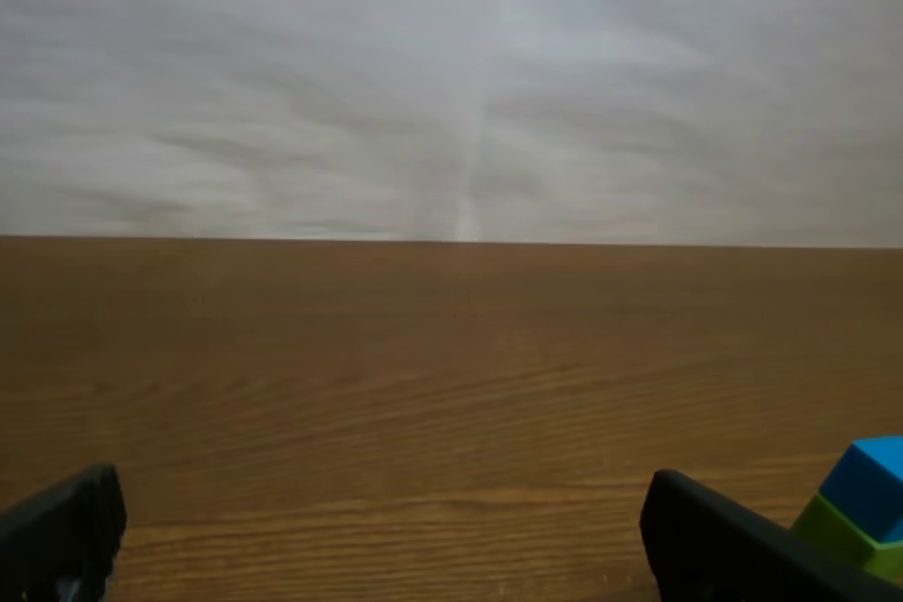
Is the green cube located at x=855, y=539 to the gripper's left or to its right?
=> right
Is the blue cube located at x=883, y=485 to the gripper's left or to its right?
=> right
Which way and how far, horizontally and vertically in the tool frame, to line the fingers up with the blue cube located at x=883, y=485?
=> 19.7 centimetres right / 8.7 centimetres down
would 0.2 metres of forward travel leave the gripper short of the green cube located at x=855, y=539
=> no
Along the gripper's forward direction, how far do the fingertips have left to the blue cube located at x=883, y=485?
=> 10.2 centimetres
